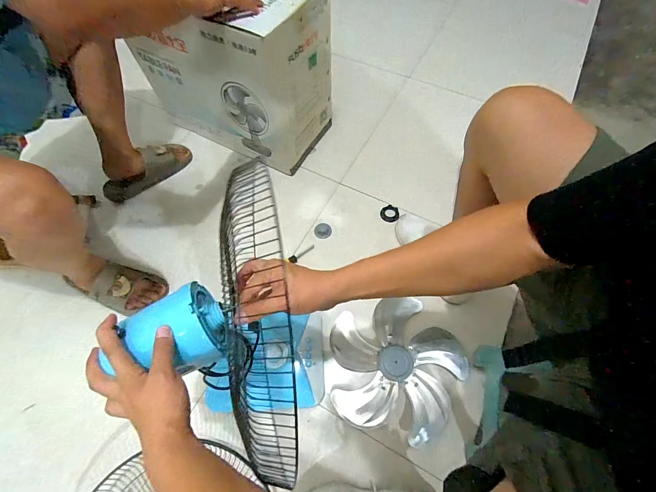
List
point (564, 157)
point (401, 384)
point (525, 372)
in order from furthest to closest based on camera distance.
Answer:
point (401, 384)
point (525, 372)
point (564, 157)

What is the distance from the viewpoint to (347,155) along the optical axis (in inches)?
42.81

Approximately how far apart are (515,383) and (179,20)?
980 millimetres

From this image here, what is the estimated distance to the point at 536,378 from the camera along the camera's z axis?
17.47 inches

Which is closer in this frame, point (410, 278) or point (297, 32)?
point (410, 278)

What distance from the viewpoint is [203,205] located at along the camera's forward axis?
102.9 cm

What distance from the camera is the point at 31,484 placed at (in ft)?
2.223

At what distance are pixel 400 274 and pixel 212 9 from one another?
0.681 meters

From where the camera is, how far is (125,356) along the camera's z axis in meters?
0.346

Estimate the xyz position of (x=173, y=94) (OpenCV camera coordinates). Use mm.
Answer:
(-506, -495, 997)

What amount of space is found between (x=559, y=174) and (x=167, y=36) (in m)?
0.906

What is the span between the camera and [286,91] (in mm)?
830

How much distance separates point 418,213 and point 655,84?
1.970 ft

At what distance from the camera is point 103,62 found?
76.3 cm

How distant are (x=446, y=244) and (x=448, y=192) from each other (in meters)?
0.676

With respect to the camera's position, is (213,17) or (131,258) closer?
(213,17)

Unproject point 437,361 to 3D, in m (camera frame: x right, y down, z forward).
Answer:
(0.262, 0.277, 0.731)

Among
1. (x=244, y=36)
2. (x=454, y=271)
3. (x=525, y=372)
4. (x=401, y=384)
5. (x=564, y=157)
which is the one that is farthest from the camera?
(x=401, y=384)

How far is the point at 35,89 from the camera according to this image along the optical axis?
2.378 feet

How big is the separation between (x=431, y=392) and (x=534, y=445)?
1.142ft

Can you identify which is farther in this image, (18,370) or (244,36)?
(18,370)

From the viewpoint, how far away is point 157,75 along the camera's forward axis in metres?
0.950

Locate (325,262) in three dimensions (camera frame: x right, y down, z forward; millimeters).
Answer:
(-6, 46, 873)
